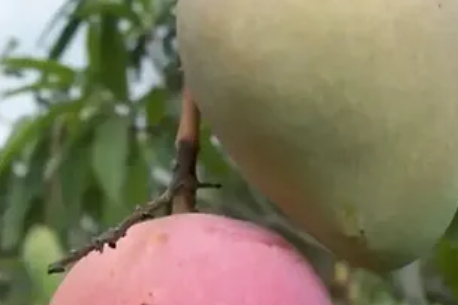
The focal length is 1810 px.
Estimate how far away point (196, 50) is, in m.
1.359
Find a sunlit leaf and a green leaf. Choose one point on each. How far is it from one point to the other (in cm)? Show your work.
Sunlit leaf: pixel (111, 154), depth ≈ 221.0 cm
Green leaf: pixel (24, 142), depth ≈ 231.5 cm
Difference in the image plane ≈ 12.1 cm
Depth difference = 231.5 - 221.0 = 10.5 cm
Total distance = √(difference in the image plane² + depth difference²) = √(12.1² + 10.5²) = 16.0 cm
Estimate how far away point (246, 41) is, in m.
1.338
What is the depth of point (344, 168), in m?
1.359
